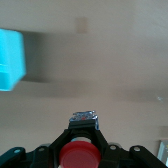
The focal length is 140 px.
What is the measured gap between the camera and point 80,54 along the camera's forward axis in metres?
0.292

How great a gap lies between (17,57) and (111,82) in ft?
0.668

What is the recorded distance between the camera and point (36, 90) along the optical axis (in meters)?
0.332

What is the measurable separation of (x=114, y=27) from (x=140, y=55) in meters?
0.081

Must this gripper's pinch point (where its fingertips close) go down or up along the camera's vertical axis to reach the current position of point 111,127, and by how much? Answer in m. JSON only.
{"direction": "down", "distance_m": 0.053}

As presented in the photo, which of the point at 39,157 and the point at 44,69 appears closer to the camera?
the point at 39,157

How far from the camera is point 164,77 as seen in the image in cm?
29.8

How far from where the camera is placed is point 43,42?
0.941 feet

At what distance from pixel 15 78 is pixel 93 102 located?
180 millimetres

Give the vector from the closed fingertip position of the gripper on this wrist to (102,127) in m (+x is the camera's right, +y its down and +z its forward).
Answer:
(0.051, 0.052, 0.198)

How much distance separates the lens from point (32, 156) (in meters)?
0.106

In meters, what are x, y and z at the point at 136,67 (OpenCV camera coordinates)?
(0.116, -0.037, 0.293)

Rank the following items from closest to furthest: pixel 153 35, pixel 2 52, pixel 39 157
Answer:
pixel 39 157 < pixel 153 35 < pixel 2 52

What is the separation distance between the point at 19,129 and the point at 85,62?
0.267 meters

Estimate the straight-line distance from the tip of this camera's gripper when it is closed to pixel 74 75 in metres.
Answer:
0.170

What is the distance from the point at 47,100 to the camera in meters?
0.341

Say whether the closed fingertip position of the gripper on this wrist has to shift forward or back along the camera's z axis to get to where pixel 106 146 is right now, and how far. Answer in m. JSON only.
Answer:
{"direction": "back", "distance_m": 0.050}

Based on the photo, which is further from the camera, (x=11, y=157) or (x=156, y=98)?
(x=156, y=98)

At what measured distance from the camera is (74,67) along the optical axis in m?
0.303

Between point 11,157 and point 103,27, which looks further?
point 103,27

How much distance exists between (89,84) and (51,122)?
14.9 centimetres

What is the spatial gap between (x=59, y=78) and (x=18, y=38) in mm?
115

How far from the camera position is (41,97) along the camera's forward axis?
0.339 m

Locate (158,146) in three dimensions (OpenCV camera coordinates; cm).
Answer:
(21.5, 18.2, 37.7)

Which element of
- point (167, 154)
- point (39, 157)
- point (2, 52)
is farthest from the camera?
point (167, 154)

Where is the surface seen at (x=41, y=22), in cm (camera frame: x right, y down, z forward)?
(-8.4, -12.2, 27.2)

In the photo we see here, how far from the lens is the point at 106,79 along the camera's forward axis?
0.309m
